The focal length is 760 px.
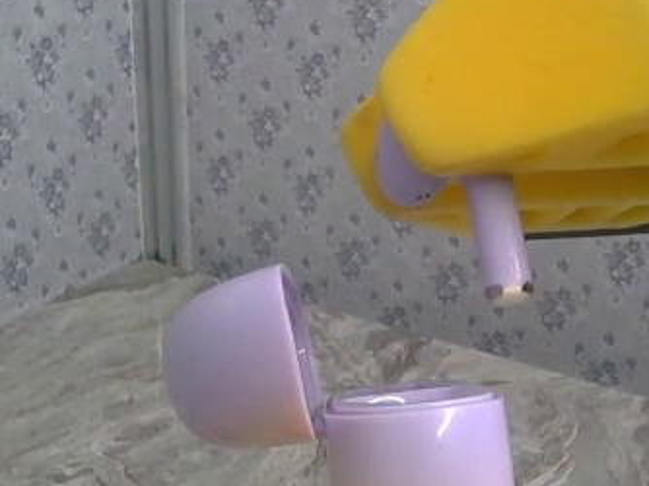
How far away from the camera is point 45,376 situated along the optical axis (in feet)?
2.198

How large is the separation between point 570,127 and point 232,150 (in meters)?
0.851

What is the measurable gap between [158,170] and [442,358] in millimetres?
426

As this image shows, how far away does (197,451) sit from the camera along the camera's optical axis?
1.899 ft

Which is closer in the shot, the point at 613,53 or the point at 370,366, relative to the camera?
the point at 613,53

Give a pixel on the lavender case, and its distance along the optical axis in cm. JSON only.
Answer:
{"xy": [416, 473], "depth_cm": 7.1}

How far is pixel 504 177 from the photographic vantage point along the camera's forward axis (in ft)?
0.309

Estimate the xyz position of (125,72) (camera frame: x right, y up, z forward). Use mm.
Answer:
(-220, 189, 880)

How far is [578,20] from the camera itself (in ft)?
0.251

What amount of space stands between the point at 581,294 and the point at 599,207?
664 millimetres

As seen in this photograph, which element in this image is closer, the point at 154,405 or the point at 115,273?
the point at 154,405

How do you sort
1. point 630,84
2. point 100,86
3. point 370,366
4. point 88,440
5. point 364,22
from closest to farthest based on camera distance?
point 630,84 → point 88,440 → point 370,366 → point 364,22 → point 100,86

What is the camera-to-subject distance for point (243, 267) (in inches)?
37.63

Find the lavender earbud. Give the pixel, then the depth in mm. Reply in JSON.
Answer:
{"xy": [498, 232], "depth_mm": 94}

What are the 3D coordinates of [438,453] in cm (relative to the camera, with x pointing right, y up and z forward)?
(1.1, -2.0, 7.1)

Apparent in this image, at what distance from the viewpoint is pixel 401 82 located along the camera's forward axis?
8.6cm

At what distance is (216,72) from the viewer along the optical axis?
892 millimetres

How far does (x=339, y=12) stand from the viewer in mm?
801

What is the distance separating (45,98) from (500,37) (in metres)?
0.772
